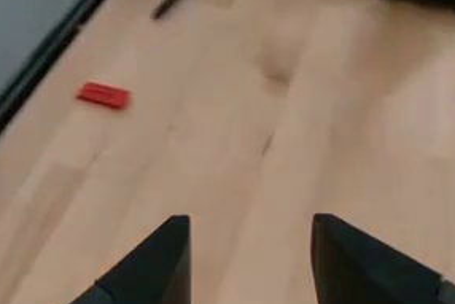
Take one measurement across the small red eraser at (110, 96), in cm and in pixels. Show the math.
Actual size ≈ 5.1 cm
Edges: (80, 89), (129, 101)
Size in the image = √((129 − 80)² + (101 − 89)²) = 50 px
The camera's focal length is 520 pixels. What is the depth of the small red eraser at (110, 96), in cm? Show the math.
Depth = focal length × actual size / size in the image = 520 × 5.1 / 50 = 53.0 cm
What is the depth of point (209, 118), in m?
0.49
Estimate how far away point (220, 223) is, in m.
0.42
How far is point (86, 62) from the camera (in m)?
0.54
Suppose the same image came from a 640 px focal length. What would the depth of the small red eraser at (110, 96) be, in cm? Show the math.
Depth = focal length × actual size / size in the image = 640 × 5.1 / 50 = 65.3 cm
